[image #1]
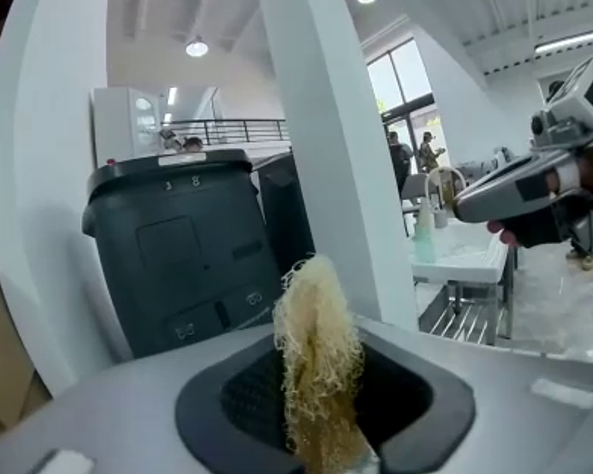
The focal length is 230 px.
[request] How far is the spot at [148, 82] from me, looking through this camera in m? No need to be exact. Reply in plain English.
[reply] Maybe 3.6 metres.
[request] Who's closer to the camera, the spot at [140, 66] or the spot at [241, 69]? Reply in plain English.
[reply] The spot at [140, 66] is closer.
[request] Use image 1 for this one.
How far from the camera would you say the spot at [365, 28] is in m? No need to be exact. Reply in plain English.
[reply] Somewhere near 3.7 metres.
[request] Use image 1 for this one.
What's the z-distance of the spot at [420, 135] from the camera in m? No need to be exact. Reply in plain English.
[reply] It's roughly 4.8 metres from the lens.
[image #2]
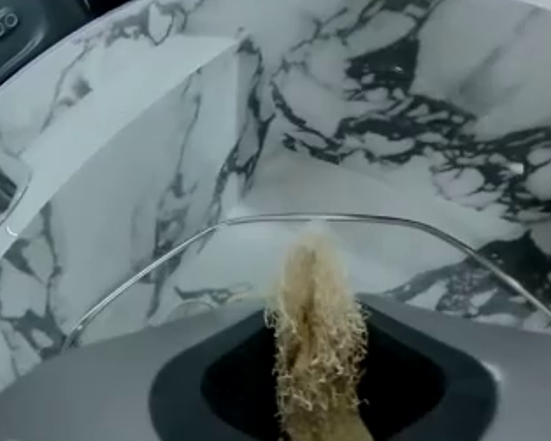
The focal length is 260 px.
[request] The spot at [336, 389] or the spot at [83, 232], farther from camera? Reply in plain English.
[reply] I think the spot at [83, 232].
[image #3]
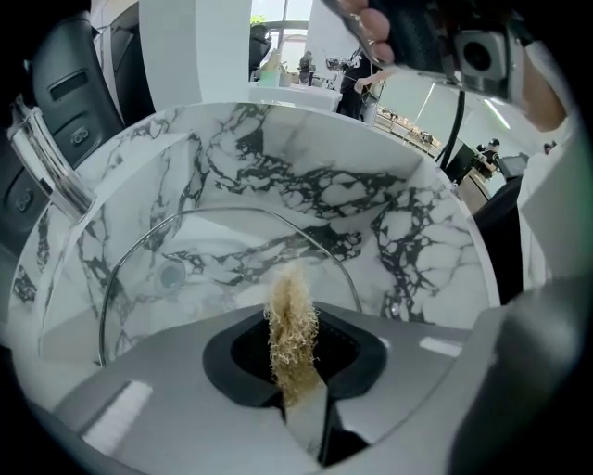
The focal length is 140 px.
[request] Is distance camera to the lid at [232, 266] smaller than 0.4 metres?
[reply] Yes.
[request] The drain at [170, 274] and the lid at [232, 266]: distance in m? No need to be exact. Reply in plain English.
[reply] Somewhere around 0.1 metres.
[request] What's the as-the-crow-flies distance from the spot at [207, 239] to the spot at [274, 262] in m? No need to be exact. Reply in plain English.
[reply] Roughly 0.1 metres.
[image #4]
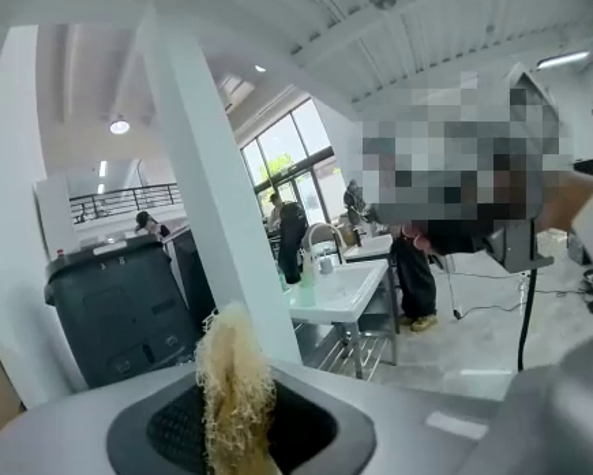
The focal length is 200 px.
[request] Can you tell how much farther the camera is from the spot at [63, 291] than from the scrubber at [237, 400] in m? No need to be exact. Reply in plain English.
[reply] About 0.3 metres.
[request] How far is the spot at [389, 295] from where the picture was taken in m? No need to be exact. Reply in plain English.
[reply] Estimated at 1.4 metres.
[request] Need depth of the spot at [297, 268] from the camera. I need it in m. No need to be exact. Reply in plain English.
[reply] I'd estimate 2.0 metres.
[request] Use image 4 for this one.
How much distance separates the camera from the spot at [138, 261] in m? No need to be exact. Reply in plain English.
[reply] The camera is 0.7 metres from the spot at [138, 261].
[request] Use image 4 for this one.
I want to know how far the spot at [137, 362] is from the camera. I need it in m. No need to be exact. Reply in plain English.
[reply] Somewhere near 0.5 metres.
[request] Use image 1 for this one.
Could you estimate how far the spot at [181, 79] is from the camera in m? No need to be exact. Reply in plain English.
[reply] Looks like 3.9 metres.
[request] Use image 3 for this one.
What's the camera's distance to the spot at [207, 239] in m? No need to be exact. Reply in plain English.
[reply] The camera is 0.2 metres from the spot at [207, 239].
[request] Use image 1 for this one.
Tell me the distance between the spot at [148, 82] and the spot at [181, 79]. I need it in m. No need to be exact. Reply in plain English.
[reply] My estimate is 0.7 metres.
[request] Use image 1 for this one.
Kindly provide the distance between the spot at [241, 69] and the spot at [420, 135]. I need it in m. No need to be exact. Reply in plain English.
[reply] About 4.6 metres apart.
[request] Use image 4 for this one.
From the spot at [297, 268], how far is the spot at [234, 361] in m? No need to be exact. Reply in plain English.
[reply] They're about 2.0 metres apart.
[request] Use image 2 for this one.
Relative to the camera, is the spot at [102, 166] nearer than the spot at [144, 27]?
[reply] Yes.
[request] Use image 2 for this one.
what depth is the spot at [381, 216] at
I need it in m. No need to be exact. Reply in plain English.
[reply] Maybe 0.2 metres.
